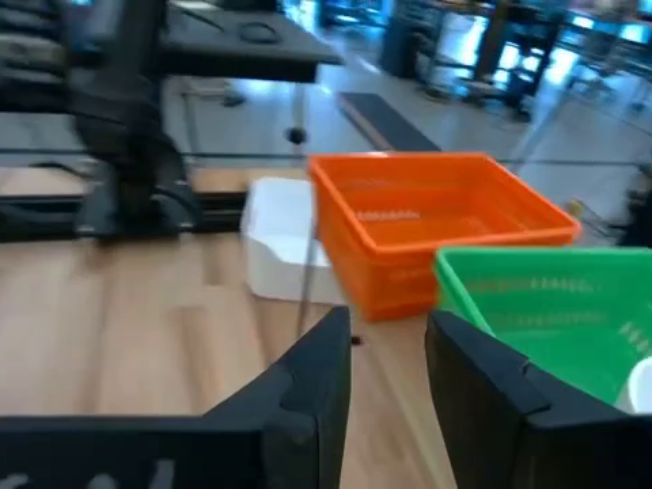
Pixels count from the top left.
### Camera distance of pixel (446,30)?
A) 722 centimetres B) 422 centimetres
B

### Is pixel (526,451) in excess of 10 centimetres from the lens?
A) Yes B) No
B

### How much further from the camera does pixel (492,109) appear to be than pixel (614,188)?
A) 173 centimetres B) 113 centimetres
B

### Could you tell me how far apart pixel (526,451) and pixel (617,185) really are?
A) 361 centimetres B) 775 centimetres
A

